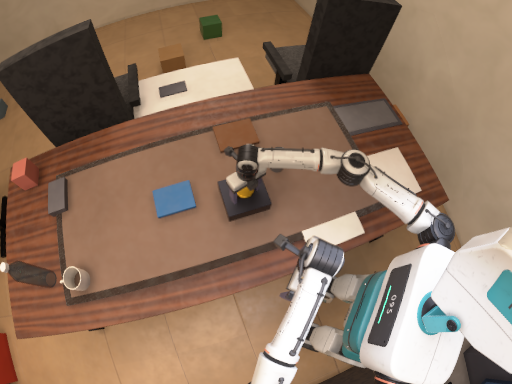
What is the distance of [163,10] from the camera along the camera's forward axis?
292.9 cm

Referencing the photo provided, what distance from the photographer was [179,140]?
3.739 feet

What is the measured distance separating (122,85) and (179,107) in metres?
0.702

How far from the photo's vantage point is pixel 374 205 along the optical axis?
1082 millimetres

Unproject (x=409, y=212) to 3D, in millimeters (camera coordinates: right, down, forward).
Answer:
(410, 55, 622)

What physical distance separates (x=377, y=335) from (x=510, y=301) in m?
0.339

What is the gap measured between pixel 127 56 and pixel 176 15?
0.989 metres

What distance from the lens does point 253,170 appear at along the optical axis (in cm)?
76.5

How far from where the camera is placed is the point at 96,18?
2.613 metres

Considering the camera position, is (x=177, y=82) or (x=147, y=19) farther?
(x=147, y=19)

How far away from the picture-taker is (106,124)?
4.180 feet

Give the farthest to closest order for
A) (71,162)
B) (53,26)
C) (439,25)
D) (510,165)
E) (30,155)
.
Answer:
(53,26) > (30,155) > (439,25) > (510,165) > (71,162)

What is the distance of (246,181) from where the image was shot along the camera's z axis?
32.06 inches

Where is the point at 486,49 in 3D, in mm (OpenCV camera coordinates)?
(1585, -980, 1126)

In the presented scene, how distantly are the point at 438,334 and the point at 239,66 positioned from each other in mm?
1799

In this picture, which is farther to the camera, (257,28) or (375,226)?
(257,28)

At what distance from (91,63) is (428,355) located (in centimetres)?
151.7

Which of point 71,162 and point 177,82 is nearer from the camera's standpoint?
point 71,162

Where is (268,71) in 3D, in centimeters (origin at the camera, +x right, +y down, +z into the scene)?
(12.6, -121.0, 246.1)

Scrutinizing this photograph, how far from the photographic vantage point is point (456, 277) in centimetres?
33.9

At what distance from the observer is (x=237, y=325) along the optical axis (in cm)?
154.1

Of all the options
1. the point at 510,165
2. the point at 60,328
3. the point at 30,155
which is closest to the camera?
the point at 60,328

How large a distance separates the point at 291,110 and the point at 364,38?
632mm
